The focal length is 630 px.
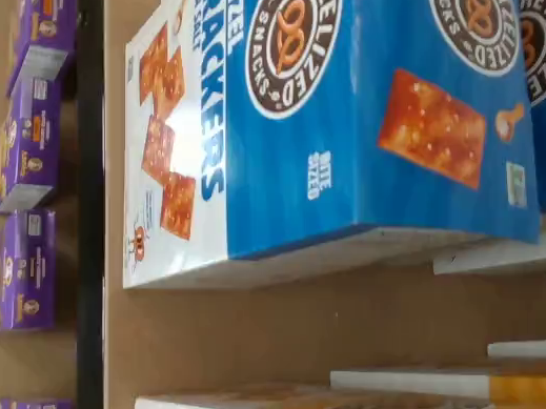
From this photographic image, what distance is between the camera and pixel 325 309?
0.406m

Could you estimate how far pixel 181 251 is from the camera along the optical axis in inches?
10.77

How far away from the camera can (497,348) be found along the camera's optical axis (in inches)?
17.92

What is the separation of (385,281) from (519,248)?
90 mm

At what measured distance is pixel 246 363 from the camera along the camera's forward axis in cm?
37.2

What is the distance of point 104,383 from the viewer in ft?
1.108

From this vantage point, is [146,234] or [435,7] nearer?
[435,7]

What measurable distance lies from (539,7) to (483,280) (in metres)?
0.257

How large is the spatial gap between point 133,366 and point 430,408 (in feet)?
0.630

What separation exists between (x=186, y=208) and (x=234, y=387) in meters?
0.128

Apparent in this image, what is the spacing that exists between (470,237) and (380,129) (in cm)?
4.8

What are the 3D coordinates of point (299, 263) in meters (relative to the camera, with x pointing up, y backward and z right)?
(-0.023, -0.249, 0.010)

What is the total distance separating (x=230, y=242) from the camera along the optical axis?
0.760 feet

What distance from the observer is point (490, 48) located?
0.644 ft

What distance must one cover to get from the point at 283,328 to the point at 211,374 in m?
0.054

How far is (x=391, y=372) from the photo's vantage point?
350 millimetres

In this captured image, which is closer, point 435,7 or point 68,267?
point 435,7

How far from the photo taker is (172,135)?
292 mm

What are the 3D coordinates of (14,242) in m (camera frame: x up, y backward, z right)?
(-0.045, -0.766, -0.306)

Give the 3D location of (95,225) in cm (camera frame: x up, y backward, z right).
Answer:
(-1.2, -37.5, -10.4)

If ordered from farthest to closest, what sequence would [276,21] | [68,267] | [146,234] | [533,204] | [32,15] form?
[68,267], [32,15], [146,234], [276,21], [533,204]

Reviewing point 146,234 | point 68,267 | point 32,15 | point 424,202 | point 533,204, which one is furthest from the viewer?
point 68,267

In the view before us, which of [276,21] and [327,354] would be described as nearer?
[276,21]
